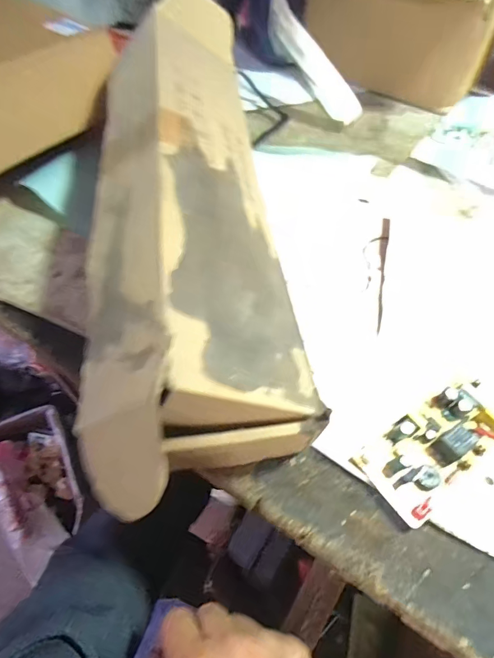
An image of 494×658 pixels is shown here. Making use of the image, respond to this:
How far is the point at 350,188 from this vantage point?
0.390m

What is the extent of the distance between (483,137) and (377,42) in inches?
6.78

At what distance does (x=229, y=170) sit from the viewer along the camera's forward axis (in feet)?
0.893

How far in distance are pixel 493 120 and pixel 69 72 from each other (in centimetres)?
51.9

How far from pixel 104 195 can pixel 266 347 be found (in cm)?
14.4

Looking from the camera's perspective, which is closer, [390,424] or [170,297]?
[170,297]

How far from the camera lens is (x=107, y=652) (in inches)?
10.95

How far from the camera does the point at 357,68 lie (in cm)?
51.1

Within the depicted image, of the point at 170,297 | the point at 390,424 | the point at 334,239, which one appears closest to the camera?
the point at 170,297

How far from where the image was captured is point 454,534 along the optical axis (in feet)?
0.714

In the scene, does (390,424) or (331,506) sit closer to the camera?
(331,506)

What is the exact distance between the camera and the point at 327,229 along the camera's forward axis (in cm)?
35.6

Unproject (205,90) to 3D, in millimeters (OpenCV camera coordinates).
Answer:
(-36, -205, 333)

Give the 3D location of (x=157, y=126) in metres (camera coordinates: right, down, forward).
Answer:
(-0.059, -0.134, 0.257)

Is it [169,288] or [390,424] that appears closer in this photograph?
[169,288]

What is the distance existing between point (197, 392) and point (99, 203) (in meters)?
0.150

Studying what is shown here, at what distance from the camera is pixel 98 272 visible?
211mm

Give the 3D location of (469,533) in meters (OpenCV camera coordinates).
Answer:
(0.126, 0.117, 0.219)

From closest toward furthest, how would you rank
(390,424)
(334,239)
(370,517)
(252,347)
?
(252,347) < (370,517) < (390,424) < (334,239)

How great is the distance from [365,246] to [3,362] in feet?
3.263

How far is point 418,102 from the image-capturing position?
0.474 meters

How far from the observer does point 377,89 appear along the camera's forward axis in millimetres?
510

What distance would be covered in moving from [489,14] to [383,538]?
48.5cm
